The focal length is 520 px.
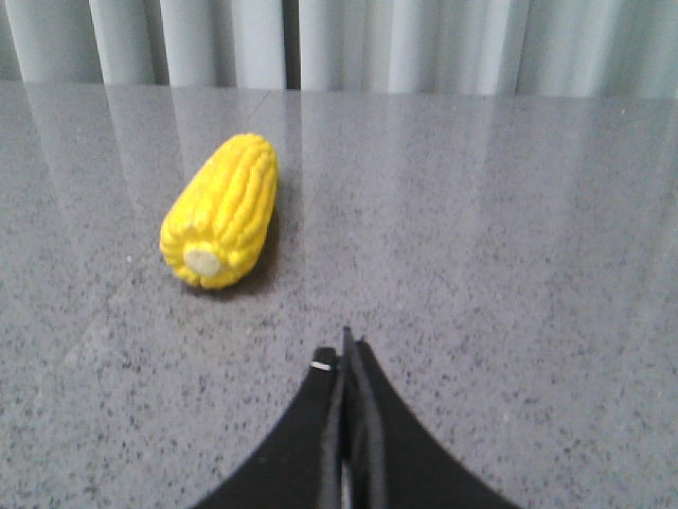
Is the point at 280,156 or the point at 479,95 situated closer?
the point at 280,156

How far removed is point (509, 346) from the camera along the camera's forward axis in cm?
23.8

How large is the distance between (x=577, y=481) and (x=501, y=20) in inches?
22.60

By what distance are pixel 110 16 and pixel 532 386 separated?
26.07 inches

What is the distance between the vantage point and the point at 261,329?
0.247 metres

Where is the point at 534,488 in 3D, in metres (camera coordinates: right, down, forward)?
(0.066, 0.082, 0.175)

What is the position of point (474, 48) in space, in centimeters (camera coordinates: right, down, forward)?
(17.3, -24.2, 65.6)

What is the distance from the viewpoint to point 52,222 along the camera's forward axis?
34.2 cm

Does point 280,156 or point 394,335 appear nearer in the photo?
point 394,335

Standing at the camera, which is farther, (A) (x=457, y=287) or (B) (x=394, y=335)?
(A) (x=457, y=287)

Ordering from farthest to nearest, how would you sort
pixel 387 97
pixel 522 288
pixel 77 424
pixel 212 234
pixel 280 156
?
1. pixel 387 97
2. pixel 280 156
3. pixel 522 288
4. pixel 212 234
5. pixel 77 424

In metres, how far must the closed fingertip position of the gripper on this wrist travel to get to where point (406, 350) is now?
0.122

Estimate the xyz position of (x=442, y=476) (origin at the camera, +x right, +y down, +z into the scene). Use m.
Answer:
(0.014, 0.030, 0.067)

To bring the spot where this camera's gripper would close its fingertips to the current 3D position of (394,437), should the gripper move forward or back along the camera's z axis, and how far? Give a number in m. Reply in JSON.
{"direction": "back", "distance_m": 0.040}

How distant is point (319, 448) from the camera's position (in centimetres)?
7.5

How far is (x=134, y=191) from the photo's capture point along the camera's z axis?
38.7 cm

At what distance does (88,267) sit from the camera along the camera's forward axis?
11.57 inches

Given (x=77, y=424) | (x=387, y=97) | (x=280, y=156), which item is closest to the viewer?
(x=77, y=424)

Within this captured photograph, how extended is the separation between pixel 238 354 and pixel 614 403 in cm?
15.6

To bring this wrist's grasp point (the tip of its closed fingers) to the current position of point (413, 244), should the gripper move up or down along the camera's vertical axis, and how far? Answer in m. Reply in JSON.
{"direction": "up", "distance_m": 0.031}

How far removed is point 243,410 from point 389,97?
1.710 ft

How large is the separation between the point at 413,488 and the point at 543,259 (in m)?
0.268

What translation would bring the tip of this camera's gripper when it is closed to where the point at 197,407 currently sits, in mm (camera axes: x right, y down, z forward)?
(-57, 33, 88)

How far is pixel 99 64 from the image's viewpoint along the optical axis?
0.716 m

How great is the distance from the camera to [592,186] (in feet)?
1.328

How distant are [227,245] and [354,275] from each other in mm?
74

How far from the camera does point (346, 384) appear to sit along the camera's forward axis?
0.093 meters
